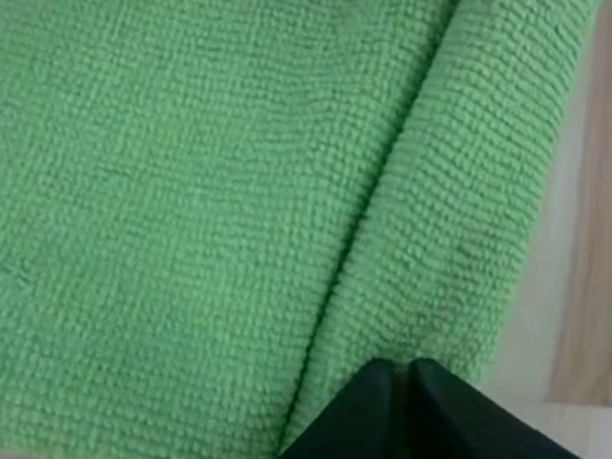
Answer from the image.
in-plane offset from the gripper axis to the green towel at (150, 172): left 5 cm, up 4 cm
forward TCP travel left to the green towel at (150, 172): 2 cm
